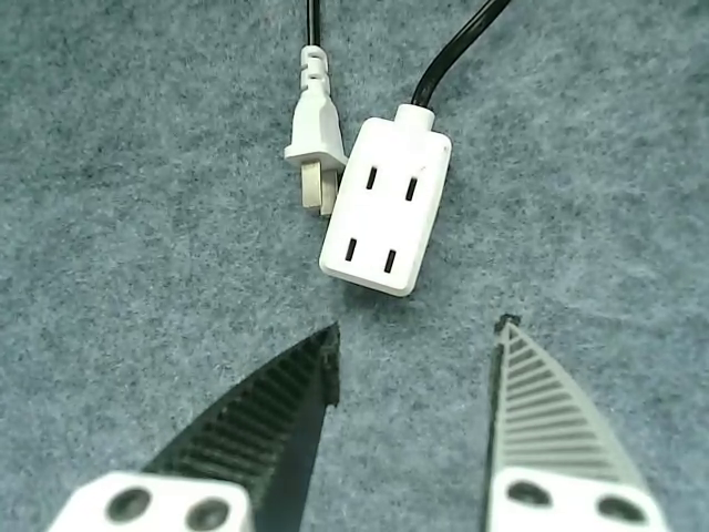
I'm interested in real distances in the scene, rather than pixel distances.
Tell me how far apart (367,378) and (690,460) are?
0.102 metres

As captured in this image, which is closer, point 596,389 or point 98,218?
point 596,389

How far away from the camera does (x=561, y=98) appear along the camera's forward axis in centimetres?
15.2

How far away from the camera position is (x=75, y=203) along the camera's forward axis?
0.186 m

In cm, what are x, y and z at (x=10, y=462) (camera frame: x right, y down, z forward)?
(-13.6, 7.8, 19.8)

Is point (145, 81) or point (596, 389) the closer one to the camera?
point (596, 389)

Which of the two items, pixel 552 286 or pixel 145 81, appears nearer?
pixel 552 286

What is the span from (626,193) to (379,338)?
88 millimetres

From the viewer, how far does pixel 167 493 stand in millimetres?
71

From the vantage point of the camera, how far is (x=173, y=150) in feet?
0.583

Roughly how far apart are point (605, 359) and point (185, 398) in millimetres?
142

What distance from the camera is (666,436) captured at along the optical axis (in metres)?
0.153

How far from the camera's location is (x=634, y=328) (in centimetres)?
15.3

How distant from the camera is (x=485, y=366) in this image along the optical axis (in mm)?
161

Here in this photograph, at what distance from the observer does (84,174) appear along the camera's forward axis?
18.4cm

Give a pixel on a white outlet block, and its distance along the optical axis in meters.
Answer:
(387,204), 0.145 meters

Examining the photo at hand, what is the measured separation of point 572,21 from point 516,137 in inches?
1.48

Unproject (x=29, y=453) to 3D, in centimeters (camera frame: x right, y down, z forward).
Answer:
(-12.7, 7.3, 19.6)

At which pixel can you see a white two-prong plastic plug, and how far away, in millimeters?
(312, 137), 147 millimeters
